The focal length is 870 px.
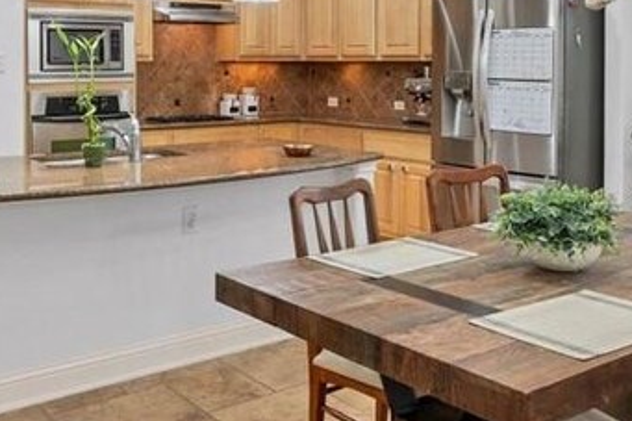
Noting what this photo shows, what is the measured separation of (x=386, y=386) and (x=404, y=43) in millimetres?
4285

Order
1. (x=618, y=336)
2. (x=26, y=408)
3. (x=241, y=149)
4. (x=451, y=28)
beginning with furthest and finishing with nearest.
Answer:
(x=451, y=28) > (x=241, y=149) > (x=26, y=408) > (x=618, y=336)

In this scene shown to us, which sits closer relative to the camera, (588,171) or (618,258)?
(618,258)

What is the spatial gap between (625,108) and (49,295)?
10.3 feet

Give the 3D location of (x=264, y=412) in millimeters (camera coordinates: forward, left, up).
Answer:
(3377, 193, -768)

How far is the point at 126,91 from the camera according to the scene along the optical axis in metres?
5.90

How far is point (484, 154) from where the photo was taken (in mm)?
5149

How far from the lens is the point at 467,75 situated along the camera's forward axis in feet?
17.1

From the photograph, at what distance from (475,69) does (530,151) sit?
2.13 feet

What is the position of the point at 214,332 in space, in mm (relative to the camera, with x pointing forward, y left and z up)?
(4008, 455, -551)

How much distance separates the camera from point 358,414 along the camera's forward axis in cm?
333

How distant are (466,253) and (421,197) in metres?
3.30

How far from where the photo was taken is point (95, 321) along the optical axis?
3665mm

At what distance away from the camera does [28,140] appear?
18.3 feet

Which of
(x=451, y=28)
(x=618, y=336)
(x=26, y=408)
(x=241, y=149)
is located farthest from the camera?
(x=451, y=28)

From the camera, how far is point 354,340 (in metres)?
1.87

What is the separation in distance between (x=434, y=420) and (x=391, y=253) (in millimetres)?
567

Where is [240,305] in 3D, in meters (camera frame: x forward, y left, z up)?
(2.22, 0.19, -0.24)

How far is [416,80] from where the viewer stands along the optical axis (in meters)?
6.23

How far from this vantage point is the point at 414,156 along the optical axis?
5.92 m

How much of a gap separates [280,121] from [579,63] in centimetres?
282

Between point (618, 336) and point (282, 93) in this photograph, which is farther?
point (282, 93)

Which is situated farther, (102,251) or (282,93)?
(282,93)
